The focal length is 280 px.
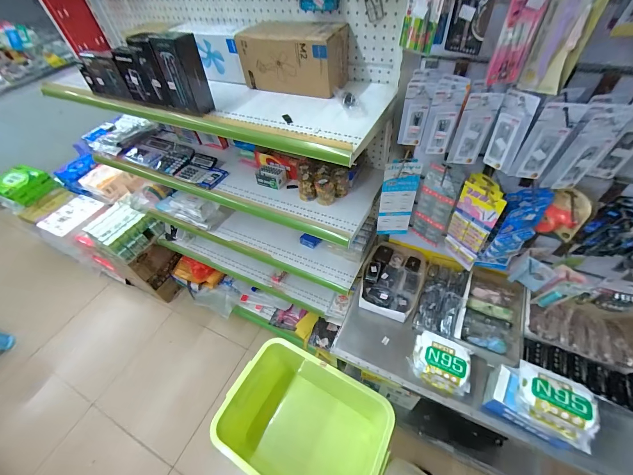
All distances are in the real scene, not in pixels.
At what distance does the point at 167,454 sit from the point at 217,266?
3.164 ft

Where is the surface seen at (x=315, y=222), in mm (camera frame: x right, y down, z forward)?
(-3, -47, 863)

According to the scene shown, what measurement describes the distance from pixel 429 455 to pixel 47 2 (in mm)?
2436

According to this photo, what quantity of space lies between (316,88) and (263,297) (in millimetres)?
1244

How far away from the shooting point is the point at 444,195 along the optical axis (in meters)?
0.769

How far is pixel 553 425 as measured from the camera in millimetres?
638

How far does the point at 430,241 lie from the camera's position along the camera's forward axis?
912 mm

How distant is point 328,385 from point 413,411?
39.2 cm

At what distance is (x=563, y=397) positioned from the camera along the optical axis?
0.630 m

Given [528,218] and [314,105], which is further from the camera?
[314,105]

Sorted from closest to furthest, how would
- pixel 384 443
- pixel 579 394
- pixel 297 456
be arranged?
pixel 579 394
pixel 384 443
pixel 297 456

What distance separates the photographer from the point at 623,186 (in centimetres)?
61.4

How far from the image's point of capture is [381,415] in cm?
108.7

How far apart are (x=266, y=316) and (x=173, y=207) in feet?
2.660

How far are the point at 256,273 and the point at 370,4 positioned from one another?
114.7 centimetres

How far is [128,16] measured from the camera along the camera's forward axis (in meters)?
1.086

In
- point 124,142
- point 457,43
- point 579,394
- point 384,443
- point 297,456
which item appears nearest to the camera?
point 457,43

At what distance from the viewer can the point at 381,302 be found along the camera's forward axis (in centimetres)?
95.0

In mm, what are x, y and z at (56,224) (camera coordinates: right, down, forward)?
(-1868, -91, 2031)

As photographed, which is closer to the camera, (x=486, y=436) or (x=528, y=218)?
(x=528, y=218)

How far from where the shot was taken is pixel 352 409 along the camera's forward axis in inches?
44.85

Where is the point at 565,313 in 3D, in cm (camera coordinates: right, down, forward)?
(75.6, 23.1, 85.9)

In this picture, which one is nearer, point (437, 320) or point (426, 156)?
point (426, 156)
